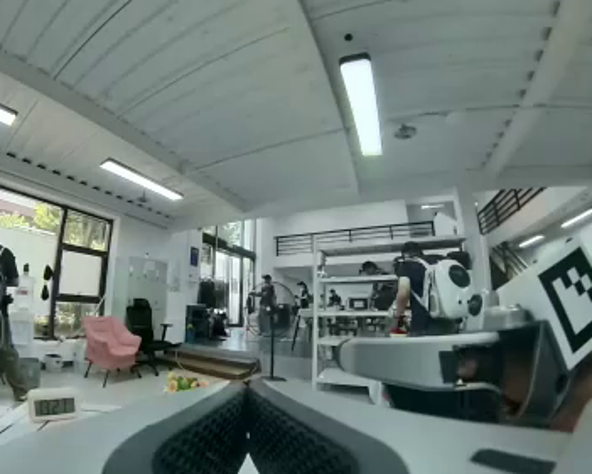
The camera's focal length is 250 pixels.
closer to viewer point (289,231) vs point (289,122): point (289,122)
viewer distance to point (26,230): 8.0 ft
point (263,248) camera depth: 19.5 ft
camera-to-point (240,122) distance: 8.1 ft
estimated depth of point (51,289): 8.8 ft
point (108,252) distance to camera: 12.3 ft
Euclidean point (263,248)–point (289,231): 2.5 ft
